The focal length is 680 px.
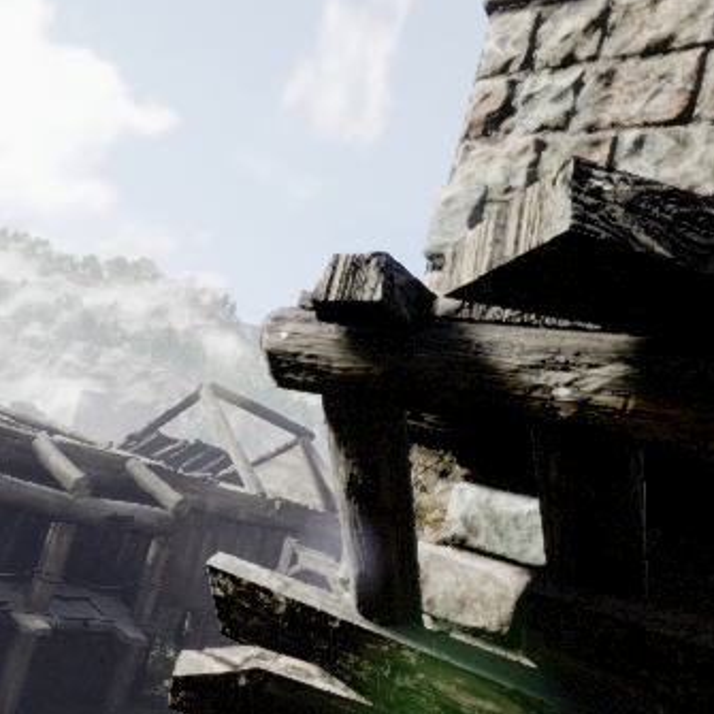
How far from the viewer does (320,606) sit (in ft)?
9.35

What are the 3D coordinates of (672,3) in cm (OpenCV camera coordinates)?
(165, -185, 427)

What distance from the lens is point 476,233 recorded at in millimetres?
1549

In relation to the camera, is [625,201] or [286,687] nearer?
[625,201]

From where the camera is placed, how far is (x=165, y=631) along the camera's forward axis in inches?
848

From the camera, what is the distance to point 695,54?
13.5ft

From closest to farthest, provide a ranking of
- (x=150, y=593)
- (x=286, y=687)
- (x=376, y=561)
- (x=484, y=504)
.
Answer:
(x=376, y=561) < (x=286, y=687) < (x=484, y=504) < (x=150, y=593)

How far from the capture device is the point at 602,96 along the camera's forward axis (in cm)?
430

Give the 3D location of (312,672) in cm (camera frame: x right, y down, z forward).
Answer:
(-21, 144, 293)

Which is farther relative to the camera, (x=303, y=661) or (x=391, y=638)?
(x=303, y=661)

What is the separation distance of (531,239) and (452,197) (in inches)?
130

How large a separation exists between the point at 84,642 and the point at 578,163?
16.1 meters

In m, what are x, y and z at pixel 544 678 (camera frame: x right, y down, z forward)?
(0.67, 1.17, 2.42)

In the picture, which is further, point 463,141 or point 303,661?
point 463,141

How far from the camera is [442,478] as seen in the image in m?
4.02

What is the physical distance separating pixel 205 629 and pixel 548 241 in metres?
17.8

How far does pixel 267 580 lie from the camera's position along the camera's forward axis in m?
3.03

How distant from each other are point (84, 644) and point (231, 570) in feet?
44.7

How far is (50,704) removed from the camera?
13088 mm

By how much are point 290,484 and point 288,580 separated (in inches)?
879

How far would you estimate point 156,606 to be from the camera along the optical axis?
15.6m

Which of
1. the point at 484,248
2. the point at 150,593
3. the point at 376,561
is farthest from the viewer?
the point at 150,593

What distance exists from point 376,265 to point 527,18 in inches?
138
